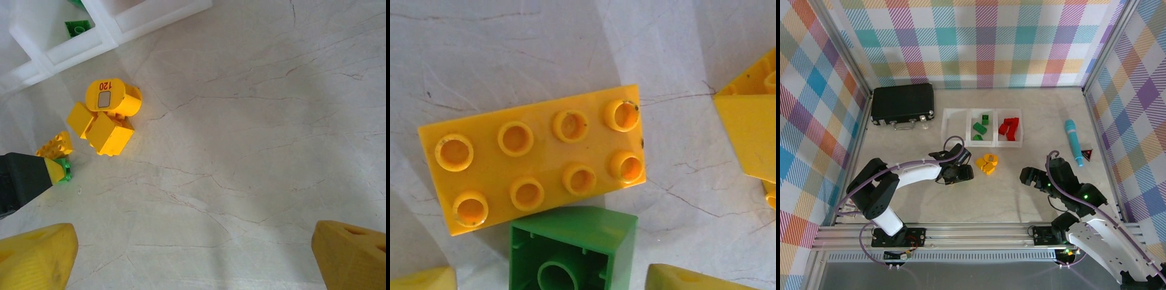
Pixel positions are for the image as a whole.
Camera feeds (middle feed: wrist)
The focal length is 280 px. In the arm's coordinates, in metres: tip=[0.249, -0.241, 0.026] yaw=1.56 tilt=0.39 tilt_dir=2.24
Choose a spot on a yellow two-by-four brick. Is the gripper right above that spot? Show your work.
Yellow two-by-four brick: pixel (534, 161)
Spot straight below the gripper: (550, 279)
Error right in the image: about -0.005 m
Error up in the image: about 0.040 m
Image right, in the arm's axes = (cos(yaw), sin(yaw)) = (cos(1.56), sin(1.56)) = (0.011, 1.000)
Image up, in the arm's axes = (-sin(yaw), cos(yaw)) = (-1.000, 0.011)
Move = error right * image right + error up * image up = -0.005 * (0.011, 1.000) + 0.040 * (-1.000, 0.011) = (-0.040, -0.005) m
Target = tip + move = (0.249, -0.241) + (-0.040, -0.005) = (0.209, -0.246) m
Length of the move = sqrt((-0.040)^2 + (-0.005)^2) = 0.040 m
Lined up (within 0.02 m)? 0.040 >= 0.02, so no
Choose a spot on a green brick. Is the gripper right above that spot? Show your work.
Green brick: pixel (574, 276)
Spot straight below the gripper: (550, 279)
Error right in the image: about 0.002 m
Error up in the image: about 0.009 m
Image right, in the arm's axes = (cos(yaw), sin(yaw)) = (cos(1.56), sin(1.56)) = (0.011, 1.000)
Image up, in the arm's axes = (-sin(yaw), cos(yaw)) = (-1.000, 0.011)
Move = error right * image right + error up * image up = 0.002 * (0.011, 1.000) + 0.009 * (-1.000, 0.011) = (-0.009, 0.002) m
Target = tip + move = (0.249, -0.241) + (-0.009, 0.002) = (0.240, -0.239) m
Length of the move = sqrt((-0.009)^2 + 0.002^2) = 0.009 m
Lined up (within 0.02 m)? 0.009 < 0.02, so yes
